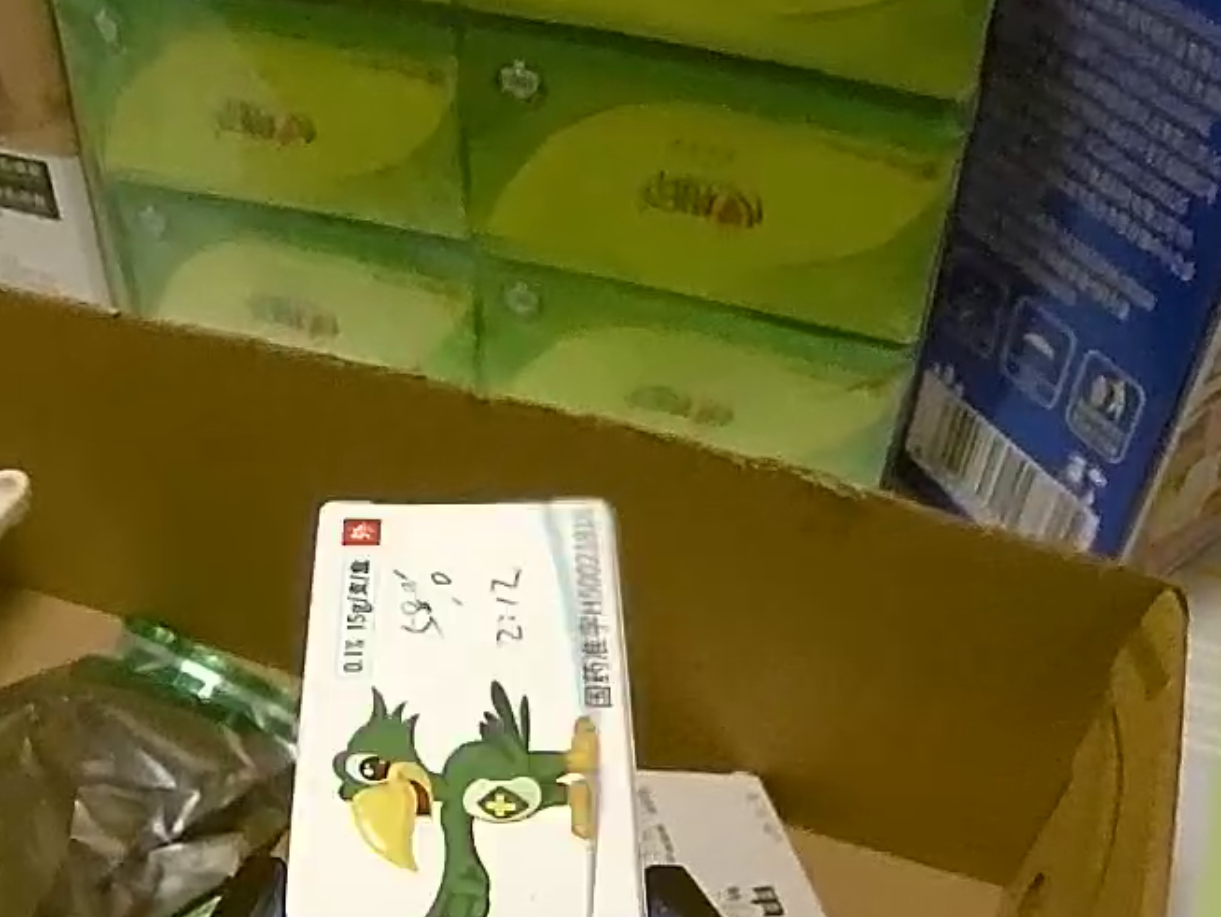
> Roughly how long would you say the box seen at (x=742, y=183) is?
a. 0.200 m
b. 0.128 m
b
